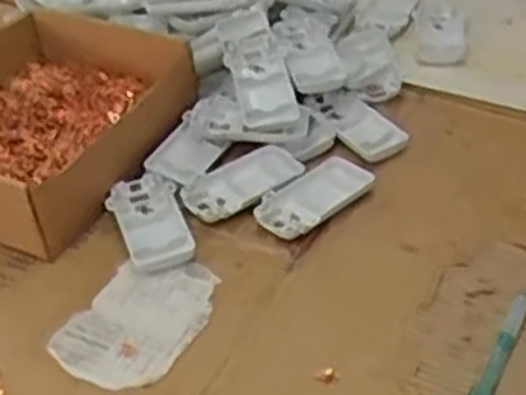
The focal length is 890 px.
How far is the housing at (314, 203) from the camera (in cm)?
68.2
